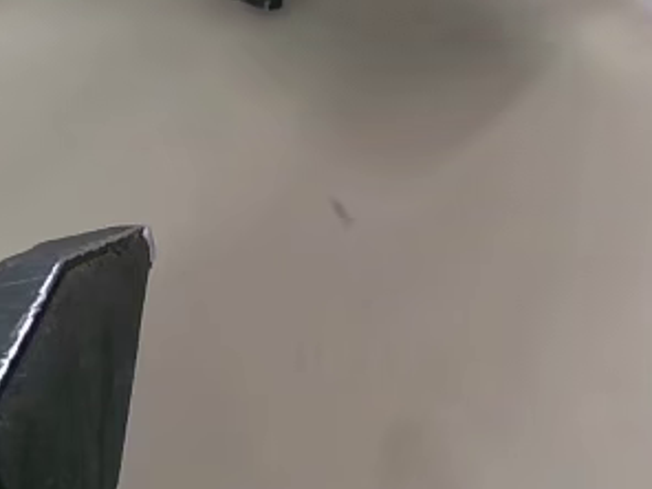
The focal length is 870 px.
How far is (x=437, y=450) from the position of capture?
15.1 cm

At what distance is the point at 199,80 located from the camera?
8.23 inches

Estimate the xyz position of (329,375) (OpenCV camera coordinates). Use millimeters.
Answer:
(1, 24, 162)

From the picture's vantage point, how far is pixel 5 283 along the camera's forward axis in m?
0.076

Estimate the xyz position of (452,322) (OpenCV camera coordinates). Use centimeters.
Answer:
(2.4, 1.5, 16.4)

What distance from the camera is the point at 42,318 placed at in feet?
0.233

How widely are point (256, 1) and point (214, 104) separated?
3.0cm

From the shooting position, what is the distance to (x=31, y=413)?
2.63 inches

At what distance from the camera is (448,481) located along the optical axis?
0.483ft

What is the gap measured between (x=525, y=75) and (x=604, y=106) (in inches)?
0.74

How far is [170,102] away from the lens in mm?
208

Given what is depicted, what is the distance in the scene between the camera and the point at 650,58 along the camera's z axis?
188 mm

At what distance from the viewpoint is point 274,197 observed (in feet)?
0.616

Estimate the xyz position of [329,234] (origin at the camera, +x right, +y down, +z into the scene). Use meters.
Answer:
(0.001, -0.002, 0.180)

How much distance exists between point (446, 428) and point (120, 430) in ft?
0.253
